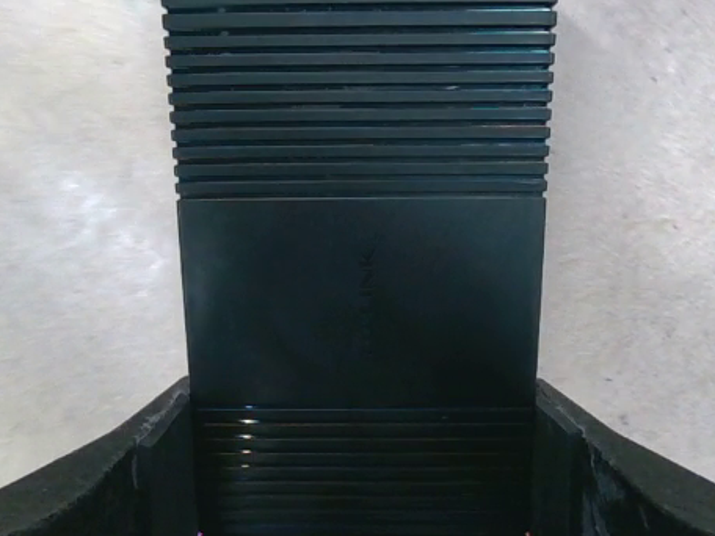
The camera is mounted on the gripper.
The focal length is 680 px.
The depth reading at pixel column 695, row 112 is 16 centimeters.
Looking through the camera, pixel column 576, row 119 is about 17 centimeters away.
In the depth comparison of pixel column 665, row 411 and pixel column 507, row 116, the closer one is pixel column 507, row 116.
